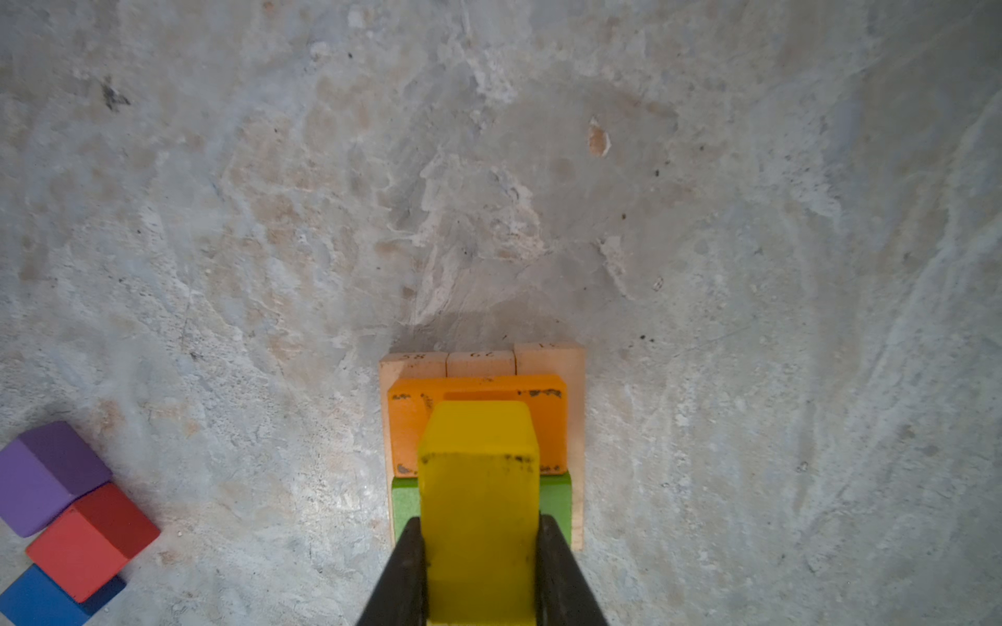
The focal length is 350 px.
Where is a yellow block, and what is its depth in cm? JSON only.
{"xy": [479, 476], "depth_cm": 8.2}
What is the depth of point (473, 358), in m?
0.128
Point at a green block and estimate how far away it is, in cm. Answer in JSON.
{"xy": [404, 506], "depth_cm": 11.6}
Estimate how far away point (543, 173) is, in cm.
12.9
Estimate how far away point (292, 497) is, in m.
0.150
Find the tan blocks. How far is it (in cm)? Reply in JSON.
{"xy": [479, 363], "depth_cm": 12.6}
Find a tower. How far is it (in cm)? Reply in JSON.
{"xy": [548, 363], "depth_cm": 12.5}
